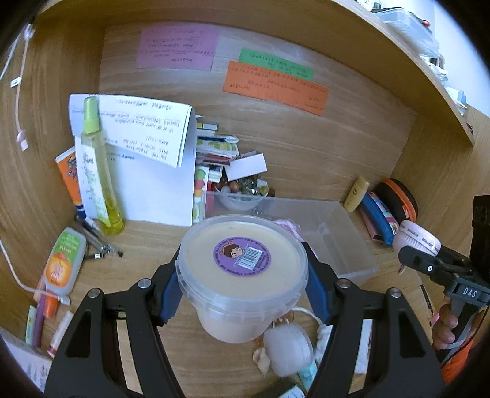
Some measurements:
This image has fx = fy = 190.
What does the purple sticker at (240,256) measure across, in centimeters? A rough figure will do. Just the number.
3
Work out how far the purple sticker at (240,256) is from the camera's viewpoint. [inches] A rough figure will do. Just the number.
4
